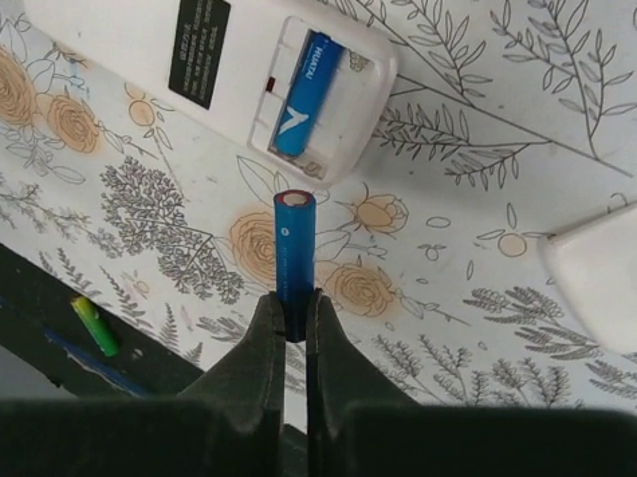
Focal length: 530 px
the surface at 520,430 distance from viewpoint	34 mm
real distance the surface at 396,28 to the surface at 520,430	143 mm
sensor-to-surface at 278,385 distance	88 mm
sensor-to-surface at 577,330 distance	187 mm
